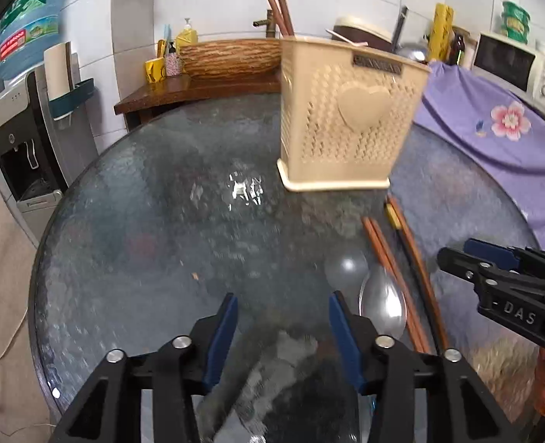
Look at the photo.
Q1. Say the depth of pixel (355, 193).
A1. 10.1 inches

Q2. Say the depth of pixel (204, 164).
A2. 11.5 inches

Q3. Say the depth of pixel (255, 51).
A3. 23.3 inches

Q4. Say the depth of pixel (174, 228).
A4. 8.3 inches

